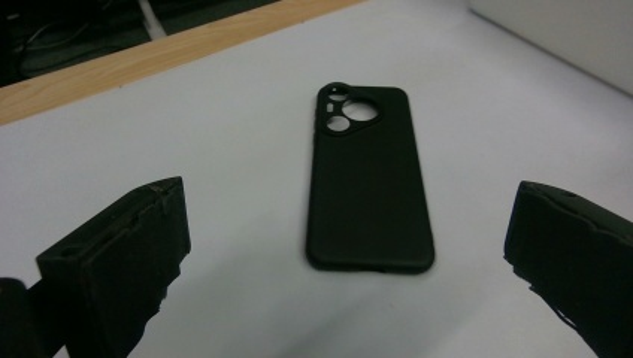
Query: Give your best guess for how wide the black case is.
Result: 0.08 metres
